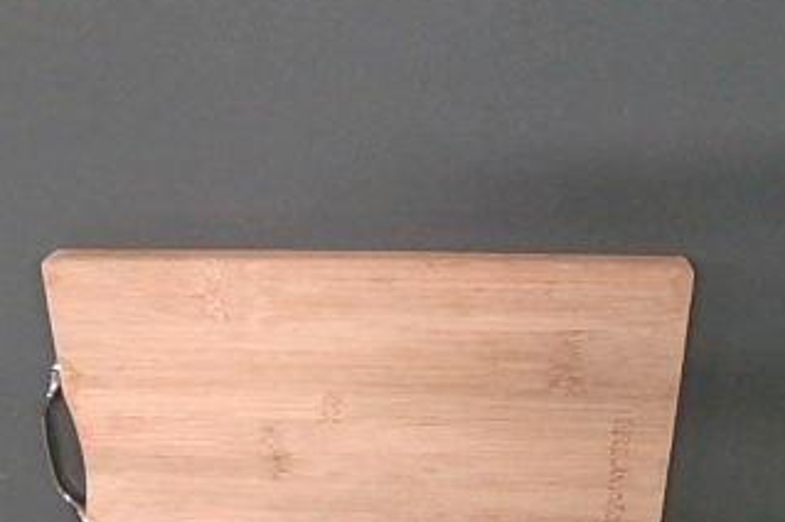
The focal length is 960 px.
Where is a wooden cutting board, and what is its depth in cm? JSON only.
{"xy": [338, 444], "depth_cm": 52.4}
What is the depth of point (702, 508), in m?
0.53
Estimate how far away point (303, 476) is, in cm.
53.6
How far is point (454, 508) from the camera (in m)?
0.54
